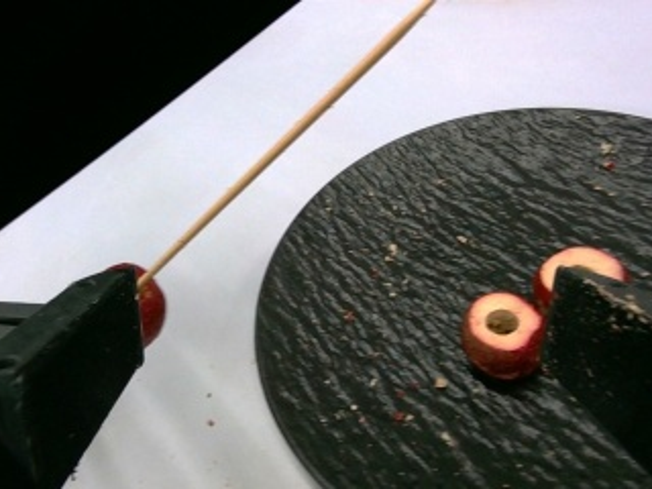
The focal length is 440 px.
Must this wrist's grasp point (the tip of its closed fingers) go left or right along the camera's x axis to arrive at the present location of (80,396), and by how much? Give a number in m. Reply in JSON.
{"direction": "left", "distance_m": 0.042}

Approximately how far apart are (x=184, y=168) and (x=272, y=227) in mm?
138

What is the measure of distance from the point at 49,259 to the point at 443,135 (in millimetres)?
321

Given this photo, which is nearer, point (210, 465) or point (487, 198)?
point (210, 465)

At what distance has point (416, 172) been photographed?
24.3 cm

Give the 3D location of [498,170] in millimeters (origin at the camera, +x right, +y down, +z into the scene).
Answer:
(86, -37, 227)

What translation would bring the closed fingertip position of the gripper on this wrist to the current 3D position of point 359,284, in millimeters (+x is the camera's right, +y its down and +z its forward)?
(14, 13, 102)

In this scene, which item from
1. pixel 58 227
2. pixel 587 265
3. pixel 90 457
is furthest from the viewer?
pixel 58 227

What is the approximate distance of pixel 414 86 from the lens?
0.33 m

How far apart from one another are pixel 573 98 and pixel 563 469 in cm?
21.0

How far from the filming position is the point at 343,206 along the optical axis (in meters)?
0.24

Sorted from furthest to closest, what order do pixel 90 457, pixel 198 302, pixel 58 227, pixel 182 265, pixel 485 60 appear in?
pixel 58 227
pixel 485 60
pixel 182 265
pixel 198 302
pixel 90 457

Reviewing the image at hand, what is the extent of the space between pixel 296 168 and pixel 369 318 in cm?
15.1

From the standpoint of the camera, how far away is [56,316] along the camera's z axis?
2.76 inches

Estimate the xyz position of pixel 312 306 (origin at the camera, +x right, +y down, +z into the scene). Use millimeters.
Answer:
(-7, 29, 210)

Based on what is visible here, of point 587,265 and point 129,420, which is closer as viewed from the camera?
point 587,265

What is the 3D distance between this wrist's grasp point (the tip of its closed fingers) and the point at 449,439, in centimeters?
8.5

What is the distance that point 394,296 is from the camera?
0.20 m

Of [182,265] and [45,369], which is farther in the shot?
[182,265]

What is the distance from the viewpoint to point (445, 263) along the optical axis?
0.21m

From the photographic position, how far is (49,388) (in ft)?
0.20

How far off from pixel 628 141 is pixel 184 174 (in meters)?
0.30

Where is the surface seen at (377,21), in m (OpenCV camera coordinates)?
(0.048, -0.211, 0.420)

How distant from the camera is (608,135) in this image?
0.21m

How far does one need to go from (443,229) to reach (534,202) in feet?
0.14

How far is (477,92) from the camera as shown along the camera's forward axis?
0.30 m

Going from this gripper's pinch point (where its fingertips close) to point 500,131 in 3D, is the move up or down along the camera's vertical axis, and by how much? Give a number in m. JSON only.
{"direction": "up", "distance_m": 0.065}
